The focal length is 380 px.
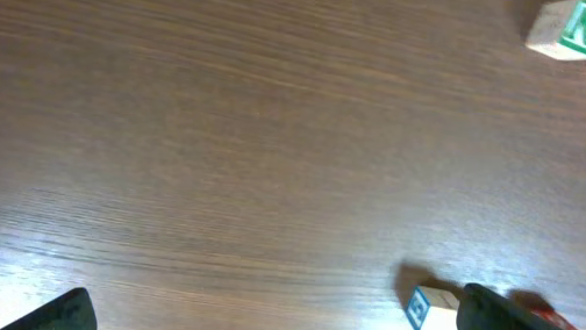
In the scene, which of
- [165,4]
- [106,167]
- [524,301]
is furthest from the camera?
[524,301]

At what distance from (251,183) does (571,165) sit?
251mm

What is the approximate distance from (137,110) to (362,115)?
163 mm

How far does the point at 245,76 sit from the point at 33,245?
21.4cm

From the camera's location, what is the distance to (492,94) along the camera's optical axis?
0.930 feet

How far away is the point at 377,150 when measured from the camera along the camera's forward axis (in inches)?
11.32

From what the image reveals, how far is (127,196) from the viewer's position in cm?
28.3

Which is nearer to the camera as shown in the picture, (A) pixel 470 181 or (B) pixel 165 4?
(B) pixel 165 4

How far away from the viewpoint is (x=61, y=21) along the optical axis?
0.251 m

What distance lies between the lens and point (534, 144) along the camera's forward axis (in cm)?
29.5

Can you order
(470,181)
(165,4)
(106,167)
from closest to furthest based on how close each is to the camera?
(165,4)
(106,167)
(470,181)

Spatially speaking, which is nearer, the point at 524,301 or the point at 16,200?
the point at 16,200

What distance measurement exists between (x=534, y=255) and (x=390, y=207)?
134 millimetres

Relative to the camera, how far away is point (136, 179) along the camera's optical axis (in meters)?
0.280

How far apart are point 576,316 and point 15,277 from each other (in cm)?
47.8

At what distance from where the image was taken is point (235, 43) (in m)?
0.263

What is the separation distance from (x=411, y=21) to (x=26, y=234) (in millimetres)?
329

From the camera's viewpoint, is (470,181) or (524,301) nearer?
(470,181)

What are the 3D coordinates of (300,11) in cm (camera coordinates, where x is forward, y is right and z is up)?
(26.1, 0.5, 10.5)

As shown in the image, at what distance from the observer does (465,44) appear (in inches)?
10.77

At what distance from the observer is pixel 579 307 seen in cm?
33.4

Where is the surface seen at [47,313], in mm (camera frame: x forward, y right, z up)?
(74, -50, -30)

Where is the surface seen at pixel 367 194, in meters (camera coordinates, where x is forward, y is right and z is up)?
(0.295, 0.058, -0.023)
